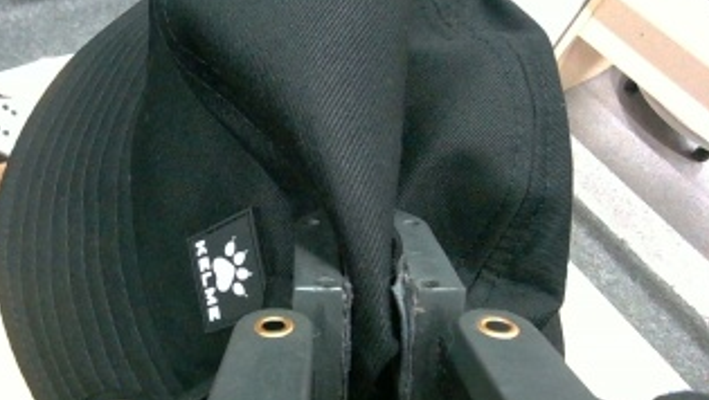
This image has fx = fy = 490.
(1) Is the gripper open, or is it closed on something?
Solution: Closed on folded fabric
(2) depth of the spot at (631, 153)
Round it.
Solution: about 172 cm
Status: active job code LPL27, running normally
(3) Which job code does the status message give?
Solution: The active job code is LPL27.
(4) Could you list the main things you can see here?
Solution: Black hat, gripper jaws, light wooden furniture, grey floor
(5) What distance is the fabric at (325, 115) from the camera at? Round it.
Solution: about 10 cm
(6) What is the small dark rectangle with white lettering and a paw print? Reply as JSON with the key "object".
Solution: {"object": "brand label"}
